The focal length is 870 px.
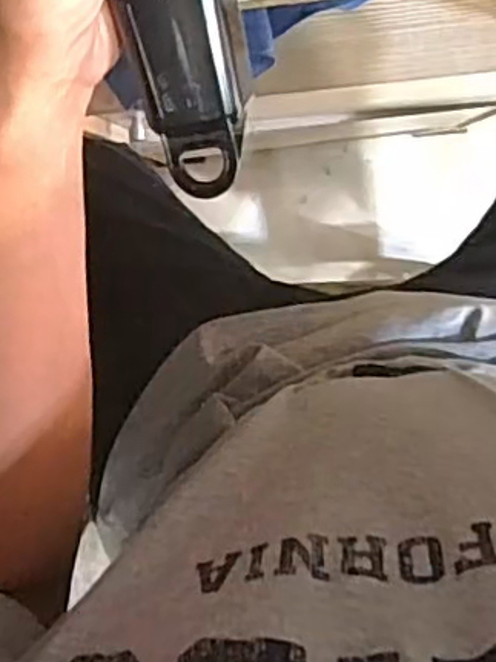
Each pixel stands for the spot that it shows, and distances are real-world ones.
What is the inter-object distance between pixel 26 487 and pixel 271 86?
0.308 metres

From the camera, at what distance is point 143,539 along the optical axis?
373mm

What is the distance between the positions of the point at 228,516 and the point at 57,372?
94 millimetres

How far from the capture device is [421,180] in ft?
3.974

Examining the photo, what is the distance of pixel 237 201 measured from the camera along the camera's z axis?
1.173 metres

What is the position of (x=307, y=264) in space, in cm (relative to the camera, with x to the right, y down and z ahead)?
(7.9, -9.2, 119.1)

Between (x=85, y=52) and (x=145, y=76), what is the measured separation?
2.2 centimetres

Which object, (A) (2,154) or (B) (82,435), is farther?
(B) (82,435)

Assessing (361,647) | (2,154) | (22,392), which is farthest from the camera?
(22,392)

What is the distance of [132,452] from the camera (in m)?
0.605

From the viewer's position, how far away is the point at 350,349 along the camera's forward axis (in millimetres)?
575

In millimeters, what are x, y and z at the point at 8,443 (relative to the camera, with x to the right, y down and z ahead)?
(-97, 44, 358)

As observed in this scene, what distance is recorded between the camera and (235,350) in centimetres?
59.5

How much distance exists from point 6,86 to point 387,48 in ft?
1.179

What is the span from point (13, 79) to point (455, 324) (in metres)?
0.387

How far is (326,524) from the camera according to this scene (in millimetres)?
361

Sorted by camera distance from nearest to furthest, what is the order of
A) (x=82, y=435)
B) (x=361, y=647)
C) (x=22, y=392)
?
(x=361, y=647) < (x=22, y=392) < (x=82, y=435)

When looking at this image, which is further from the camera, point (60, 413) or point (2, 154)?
point (60, 413)

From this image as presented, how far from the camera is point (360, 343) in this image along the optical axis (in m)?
0.577

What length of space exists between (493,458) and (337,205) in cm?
81.1

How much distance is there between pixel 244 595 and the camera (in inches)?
12.69

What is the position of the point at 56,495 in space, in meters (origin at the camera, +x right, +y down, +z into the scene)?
(-0.083, 0.068, 0.387)
